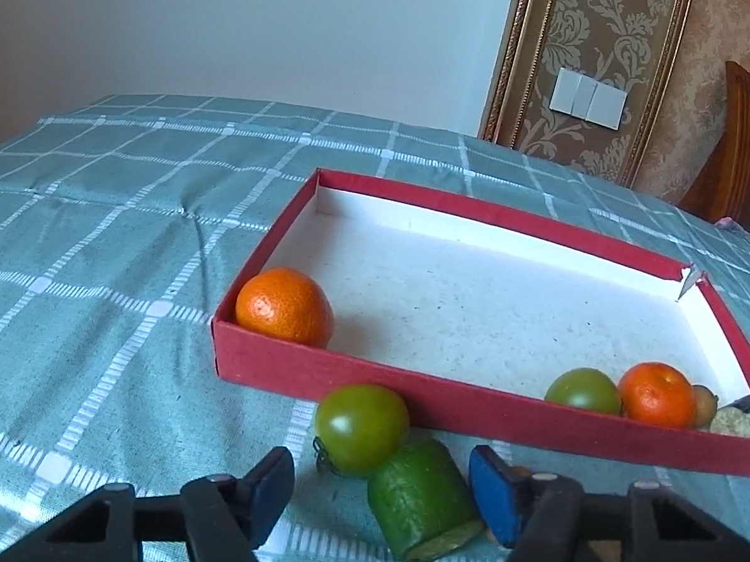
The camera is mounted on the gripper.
### left or right: which way does the green fruit at pixel column 584, row 388 go to reach the orange at pixel column 279, row 303?
left

### Across the image, toward the orange at pixel column 279, row 303, which way does the red box at pixel column 392, row 252 need to go? Left or right?
left

### If the robot picked up the red box at pixel column 392, row 252 and set it down at the green fruit at pixel column 584, row 388, would the object move farther from the camera or closer to the camera?
closer

### I'm curious, is the orange at pixel column 279, row 303 wider than 0.09 m? True or false?
false

### If the red box at pixel column 392, row 252 were pushed to the orange at pixel column 279, row 303, would it move closer to the viewer or farther from the viewer?
closer

### Relative to the green fruit at pixel column 584, row 388, is the red box at pixel column 392, row 252 up or down in the image?
up

